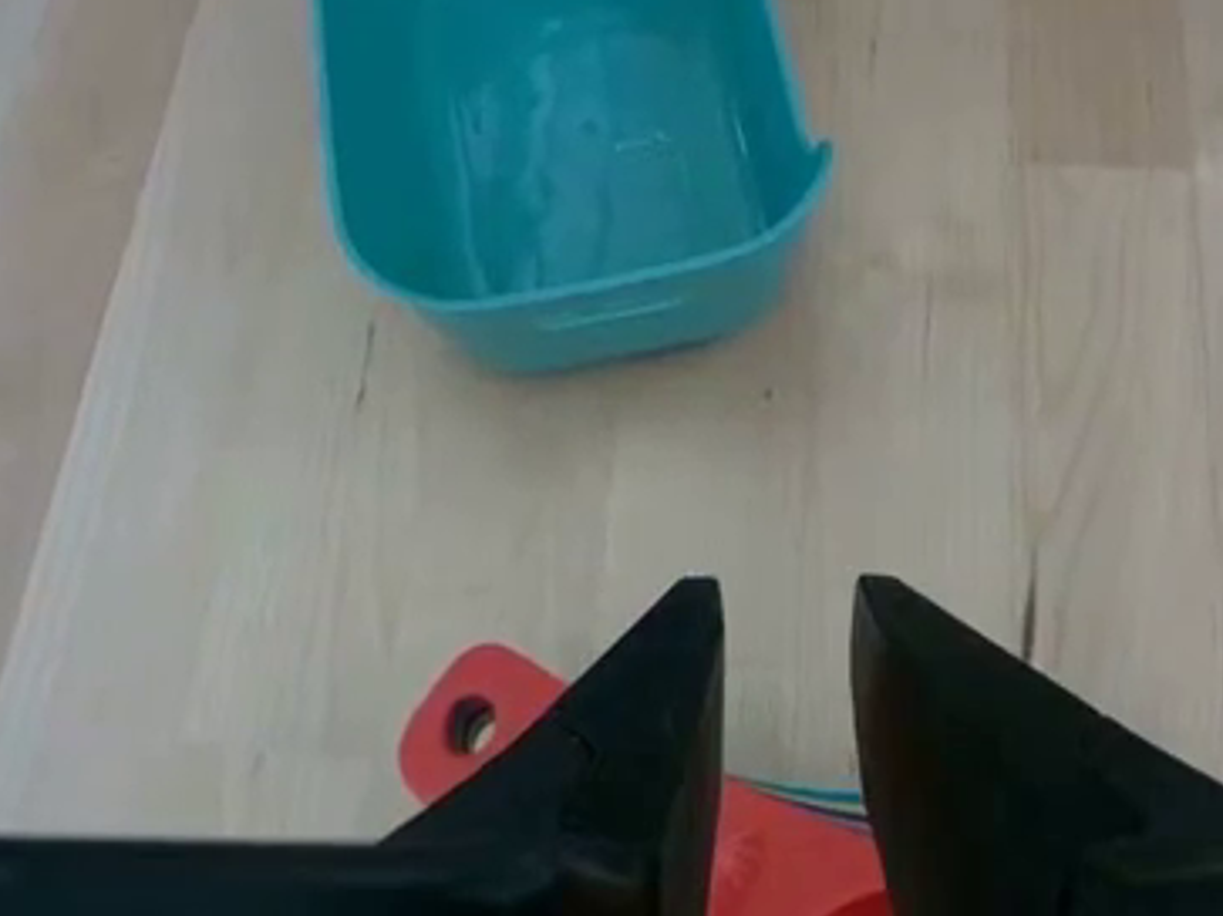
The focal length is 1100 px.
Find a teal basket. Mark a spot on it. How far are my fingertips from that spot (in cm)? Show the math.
Where the fingertips would meet: pixel (781, 620), depth: about 11.0 cm
Teal basket: pixel (577, 163), depth: about 29.3 cm
Ahead = object depth - fingertip depth = 29.3 - 11.0 = 18.3 cm
Right of the fingertips: about -3.8 cm
Down from the fingertips: about -9.1 cm
Distance = sqrt(ahead^2 + right^2 + down^2) = sqrt(18.3^2 + (-3.8)^2 + (-9.1)^2) = 20.8 cm
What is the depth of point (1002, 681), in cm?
8.1
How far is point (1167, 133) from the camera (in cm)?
28.5
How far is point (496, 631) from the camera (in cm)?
25.4
